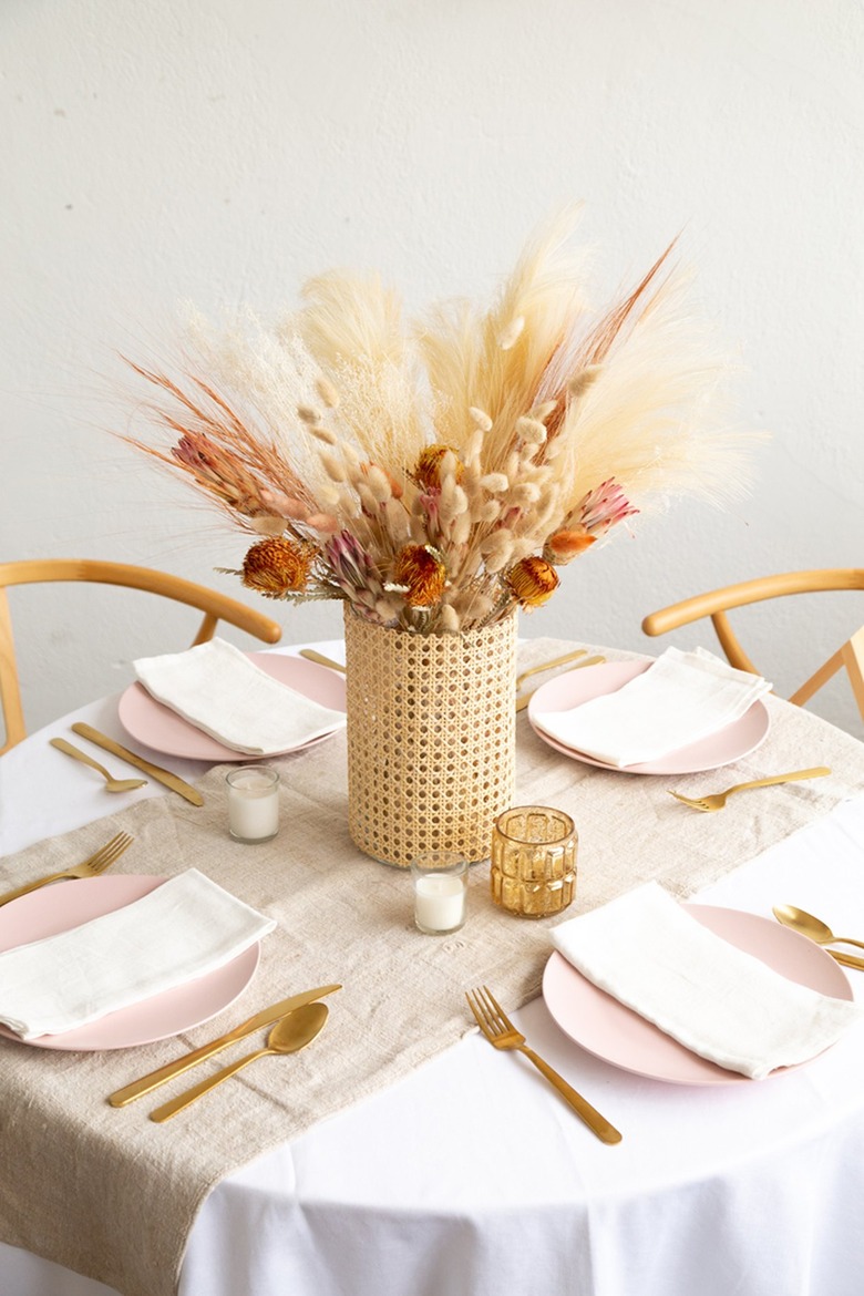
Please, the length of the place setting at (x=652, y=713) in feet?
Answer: 0.9
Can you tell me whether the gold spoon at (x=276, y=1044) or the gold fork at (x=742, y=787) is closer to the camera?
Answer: gold spoon
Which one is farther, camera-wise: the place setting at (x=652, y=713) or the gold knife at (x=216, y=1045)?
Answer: place setting
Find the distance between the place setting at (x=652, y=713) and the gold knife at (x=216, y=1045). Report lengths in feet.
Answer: 2.5
